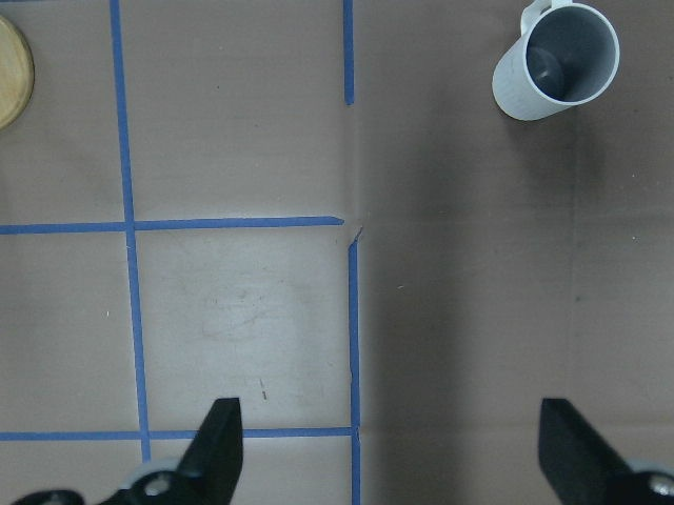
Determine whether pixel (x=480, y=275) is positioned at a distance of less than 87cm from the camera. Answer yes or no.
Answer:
Yes.
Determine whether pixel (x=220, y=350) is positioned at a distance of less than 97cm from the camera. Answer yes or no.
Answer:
Yes.
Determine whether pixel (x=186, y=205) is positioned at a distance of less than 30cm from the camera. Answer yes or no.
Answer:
No.
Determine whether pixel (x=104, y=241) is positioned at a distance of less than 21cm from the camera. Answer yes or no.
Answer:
No.
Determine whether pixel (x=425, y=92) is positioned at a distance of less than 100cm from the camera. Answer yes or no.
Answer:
Yes.
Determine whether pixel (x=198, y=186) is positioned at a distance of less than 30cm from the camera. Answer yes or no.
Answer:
No.
